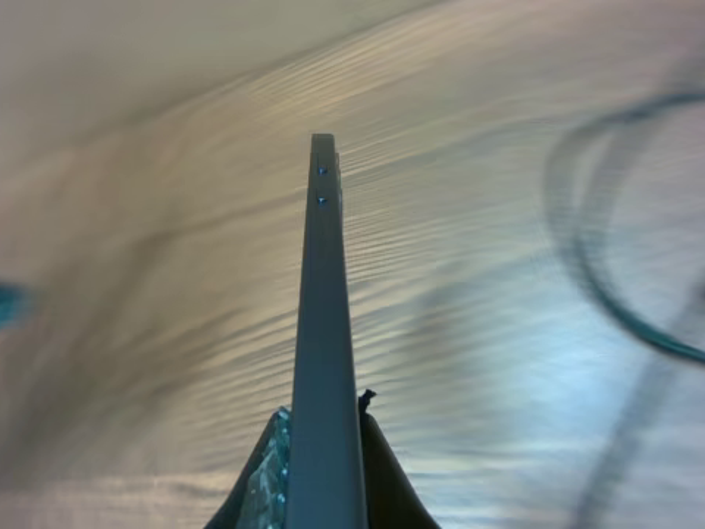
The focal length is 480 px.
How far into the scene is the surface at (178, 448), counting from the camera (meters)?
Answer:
0.349 meters
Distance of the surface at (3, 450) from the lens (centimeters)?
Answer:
41.0 centimeters
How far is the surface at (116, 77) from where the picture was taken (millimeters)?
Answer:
476 millimeters
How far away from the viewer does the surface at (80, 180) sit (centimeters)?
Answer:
52.6 centimeters
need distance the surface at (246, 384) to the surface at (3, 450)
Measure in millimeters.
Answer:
250 millimeters
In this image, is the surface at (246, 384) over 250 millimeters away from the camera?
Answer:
yes
